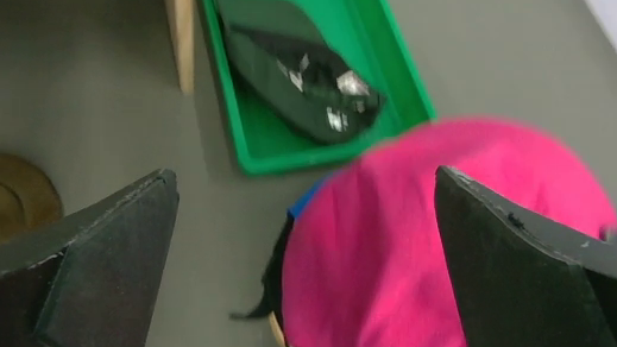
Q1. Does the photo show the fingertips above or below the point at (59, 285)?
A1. above

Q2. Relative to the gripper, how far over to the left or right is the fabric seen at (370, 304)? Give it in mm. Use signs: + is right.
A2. +36

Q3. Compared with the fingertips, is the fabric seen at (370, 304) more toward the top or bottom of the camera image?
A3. bottom

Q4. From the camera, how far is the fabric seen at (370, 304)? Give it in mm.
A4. 250

